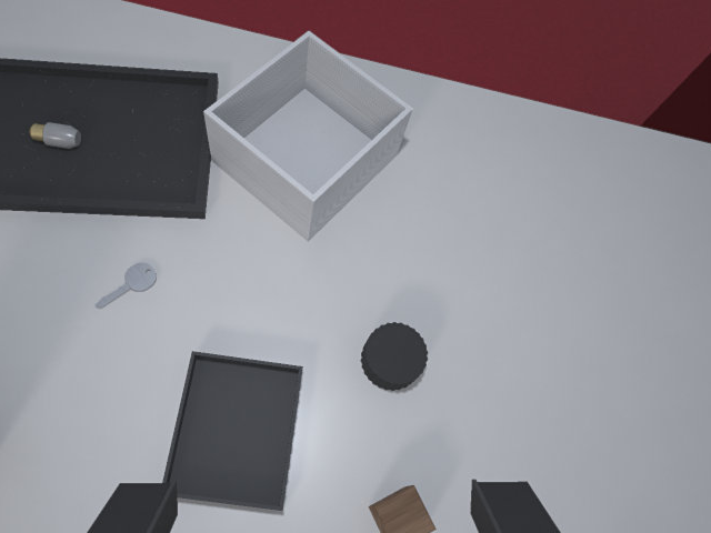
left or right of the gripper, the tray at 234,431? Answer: left
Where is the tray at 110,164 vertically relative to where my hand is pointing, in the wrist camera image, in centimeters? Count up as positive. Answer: 9.2
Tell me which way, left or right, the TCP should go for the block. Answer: right
